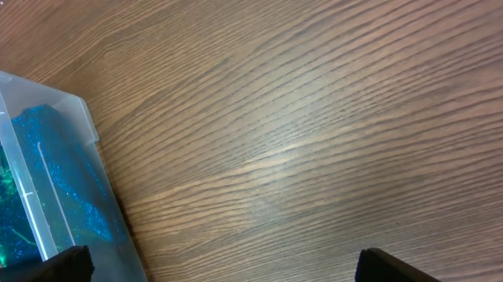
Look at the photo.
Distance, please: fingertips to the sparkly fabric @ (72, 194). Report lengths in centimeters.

27.5 cm

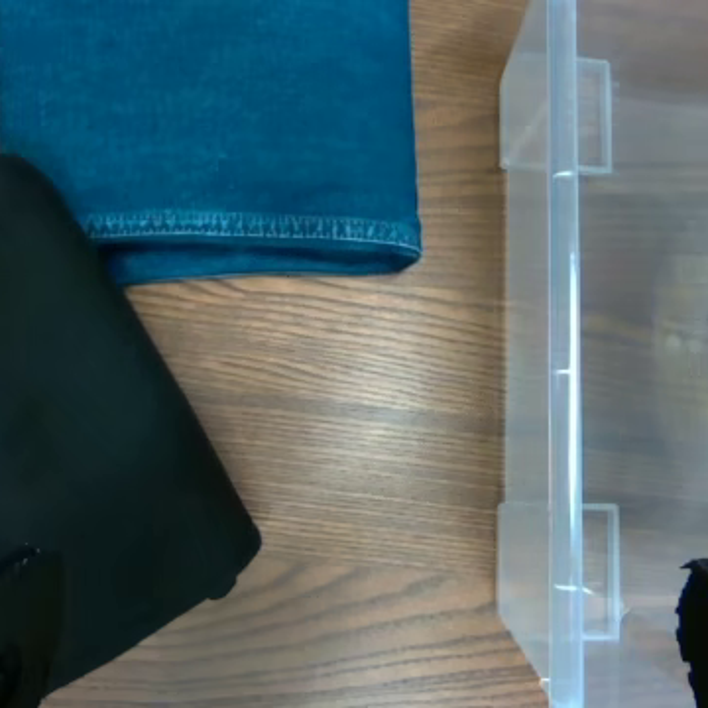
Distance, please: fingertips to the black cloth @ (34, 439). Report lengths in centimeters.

25.6 cm

